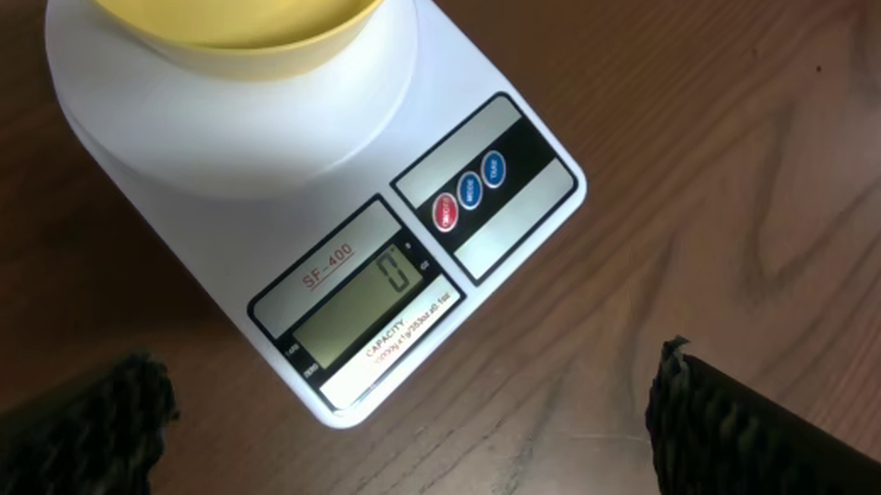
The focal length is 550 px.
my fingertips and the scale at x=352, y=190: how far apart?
about 13.0 cm
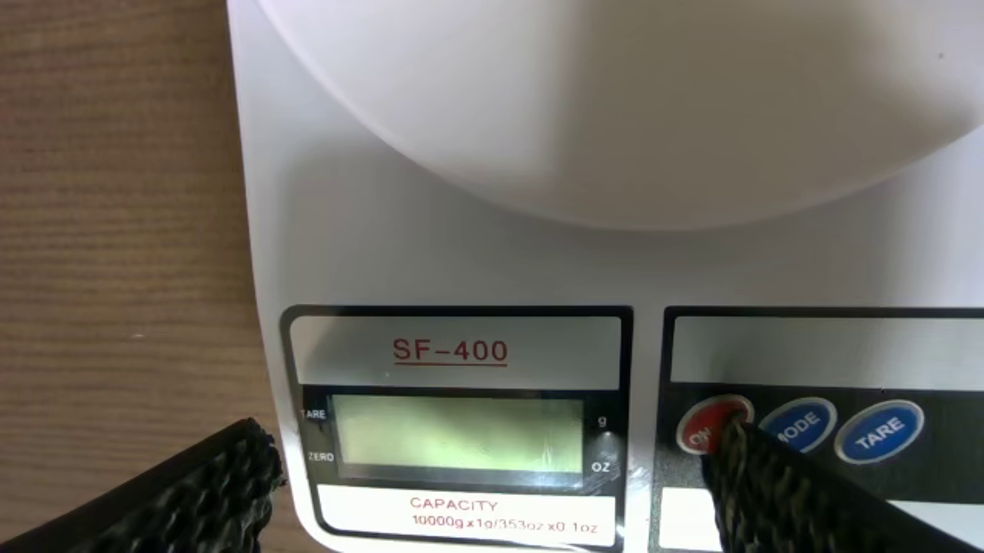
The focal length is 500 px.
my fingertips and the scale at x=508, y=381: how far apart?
about 1.4 cm
